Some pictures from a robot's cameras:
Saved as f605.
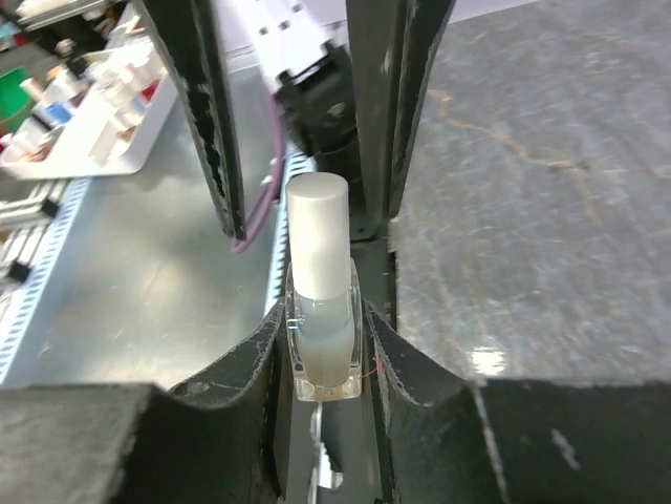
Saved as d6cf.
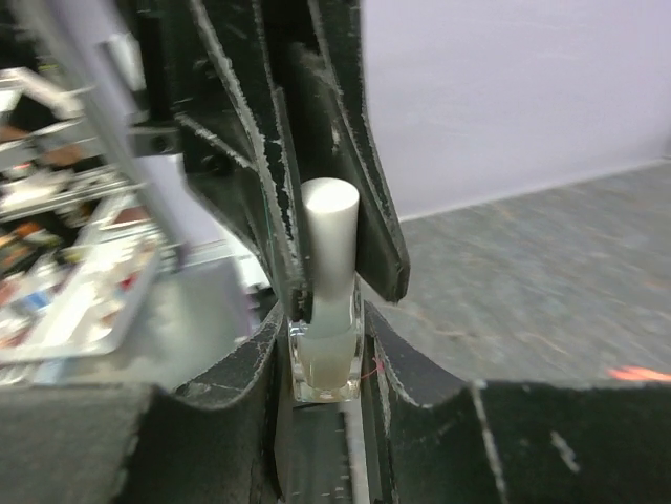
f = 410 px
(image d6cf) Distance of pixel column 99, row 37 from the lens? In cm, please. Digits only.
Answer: 59.9
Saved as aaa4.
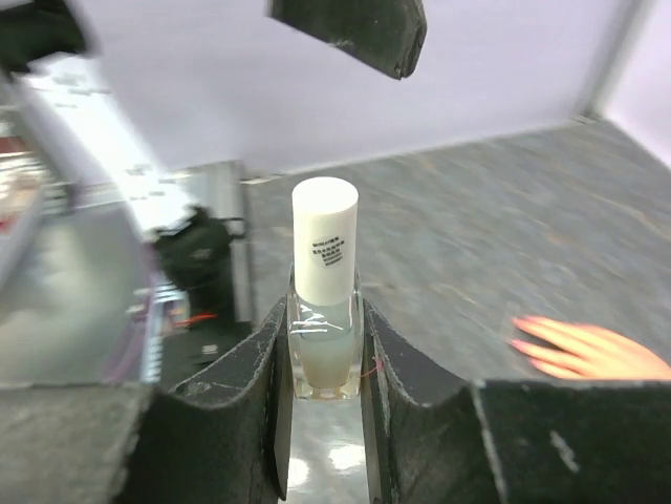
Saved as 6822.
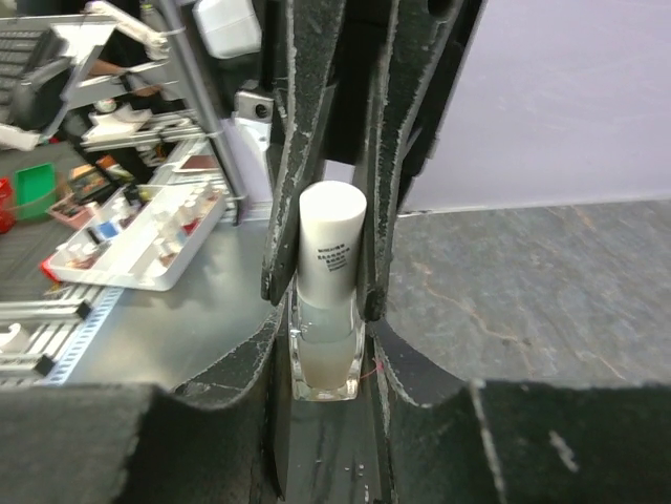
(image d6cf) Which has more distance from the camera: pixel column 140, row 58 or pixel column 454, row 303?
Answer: pixel column 454, row 303
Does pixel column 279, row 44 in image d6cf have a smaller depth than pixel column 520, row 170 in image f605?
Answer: yes
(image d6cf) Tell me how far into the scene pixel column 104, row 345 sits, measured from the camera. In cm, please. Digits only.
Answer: 66.8
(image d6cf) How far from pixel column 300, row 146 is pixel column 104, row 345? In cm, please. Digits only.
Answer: 69.2
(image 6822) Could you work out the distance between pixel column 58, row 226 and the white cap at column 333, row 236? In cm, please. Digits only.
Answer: 295.4
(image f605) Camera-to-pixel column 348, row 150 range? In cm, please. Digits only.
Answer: 41.8
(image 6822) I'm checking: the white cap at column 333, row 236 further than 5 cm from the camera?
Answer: yes
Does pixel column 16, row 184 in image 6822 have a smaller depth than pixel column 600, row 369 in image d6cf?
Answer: no
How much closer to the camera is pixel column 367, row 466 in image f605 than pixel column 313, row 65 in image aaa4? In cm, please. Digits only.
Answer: 34.9
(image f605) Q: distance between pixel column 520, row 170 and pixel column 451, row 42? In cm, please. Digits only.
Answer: 23.6
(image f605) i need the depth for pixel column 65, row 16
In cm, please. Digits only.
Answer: 101.5
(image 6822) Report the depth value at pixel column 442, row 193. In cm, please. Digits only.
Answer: 79.4
